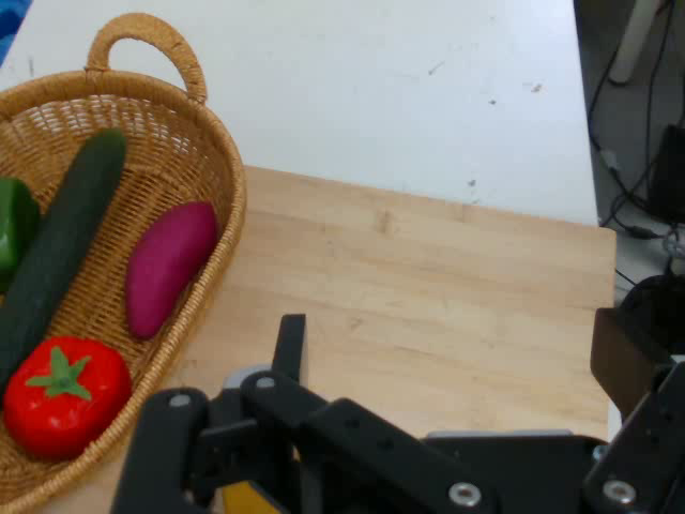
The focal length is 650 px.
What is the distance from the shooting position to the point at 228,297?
0.516 m

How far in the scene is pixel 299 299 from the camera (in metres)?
0.514

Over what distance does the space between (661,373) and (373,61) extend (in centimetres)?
56.3

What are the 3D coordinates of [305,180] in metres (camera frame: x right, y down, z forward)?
(-0.034, -0.068, 0.575)

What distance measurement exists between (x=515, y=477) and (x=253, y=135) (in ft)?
1.762

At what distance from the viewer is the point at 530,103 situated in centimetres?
62.3

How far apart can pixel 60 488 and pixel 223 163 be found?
0.258 metres

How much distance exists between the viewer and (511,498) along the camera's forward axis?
0.337 feet

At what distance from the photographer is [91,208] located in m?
0.510

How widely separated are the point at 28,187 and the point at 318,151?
244 millimetres

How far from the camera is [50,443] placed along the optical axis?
0.403 m

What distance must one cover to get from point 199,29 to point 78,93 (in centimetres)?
19.0

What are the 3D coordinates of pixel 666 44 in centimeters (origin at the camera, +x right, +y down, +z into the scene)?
(92.8, -60.9, 187.6)

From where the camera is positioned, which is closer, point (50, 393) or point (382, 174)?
point (50, 393)

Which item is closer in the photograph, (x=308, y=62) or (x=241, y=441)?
(x=241, y=441)

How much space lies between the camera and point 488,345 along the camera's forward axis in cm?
48.7

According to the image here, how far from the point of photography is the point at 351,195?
565 millimetres

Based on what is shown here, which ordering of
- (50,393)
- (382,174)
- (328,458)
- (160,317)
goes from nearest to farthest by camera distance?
(328,458)
(50,393)
(160,317)
(382,174)

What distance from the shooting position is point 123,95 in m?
0.552

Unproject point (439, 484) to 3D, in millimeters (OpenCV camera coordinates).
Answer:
(14, 33, 95)

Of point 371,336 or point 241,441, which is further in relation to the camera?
point 371,336

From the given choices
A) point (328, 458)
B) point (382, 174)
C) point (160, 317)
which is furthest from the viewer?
point (382, 174)

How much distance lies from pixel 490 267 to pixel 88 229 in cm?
31.9
